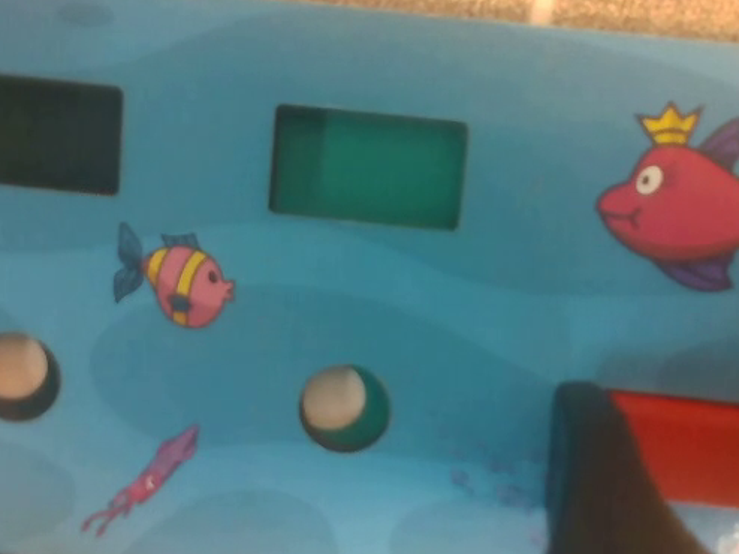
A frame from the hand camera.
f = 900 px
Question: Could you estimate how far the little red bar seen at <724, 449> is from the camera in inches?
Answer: 4.5 inches

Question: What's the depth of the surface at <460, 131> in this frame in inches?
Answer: 4.7 inches

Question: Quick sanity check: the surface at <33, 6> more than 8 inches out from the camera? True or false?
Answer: false

